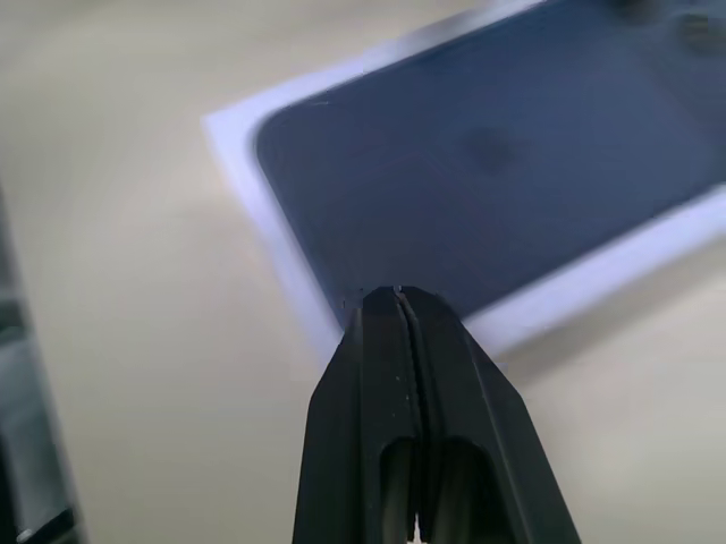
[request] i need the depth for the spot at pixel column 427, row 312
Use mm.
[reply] 78
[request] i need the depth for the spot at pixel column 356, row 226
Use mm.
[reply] 106
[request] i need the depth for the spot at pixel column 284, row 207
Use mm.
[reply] 111
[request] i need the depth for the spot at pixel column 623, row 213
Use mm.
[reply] 106
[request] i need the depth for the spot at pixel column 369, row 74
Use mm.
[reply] 123
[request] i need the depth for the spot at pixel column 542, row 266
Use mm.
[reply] 104
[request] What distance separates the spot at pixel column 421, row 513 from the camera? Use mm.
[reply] 63
